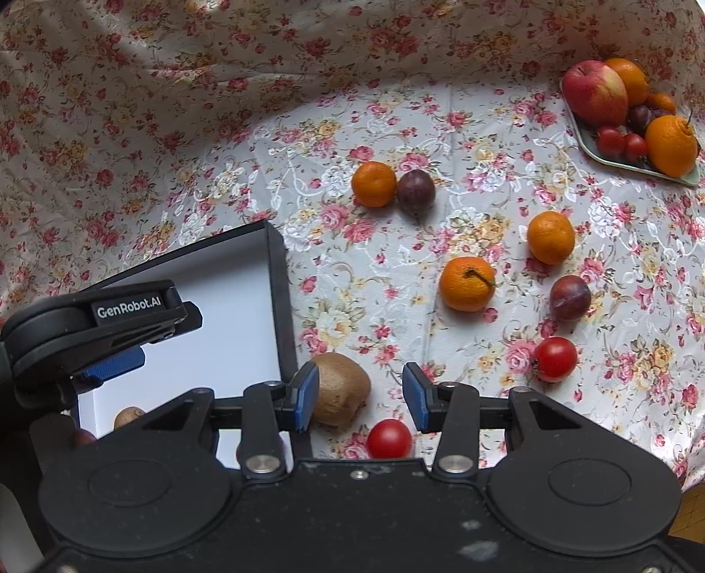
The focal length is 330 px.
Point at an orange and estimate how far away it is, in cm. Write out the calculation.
Location: (466, 287)
Edge pixels: (466, 256), (466, 311)
Apparent size = 311 - 256 = 55 px
Actual size ≈ 3.9 cm
Distance = focal length × actual size / apparent size = 330 × 3.9 / 55 = 23.4 cm
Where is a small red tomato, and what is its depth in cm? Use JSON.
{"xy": [390, 436], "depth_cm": 20.9}
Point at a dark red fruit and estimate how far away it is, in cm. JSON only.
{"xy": [569, 299], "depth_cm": 20.3}
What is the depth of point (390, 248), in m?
0.28
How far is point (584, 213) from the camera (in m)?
0.24
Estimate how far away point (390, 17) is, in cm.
25.9
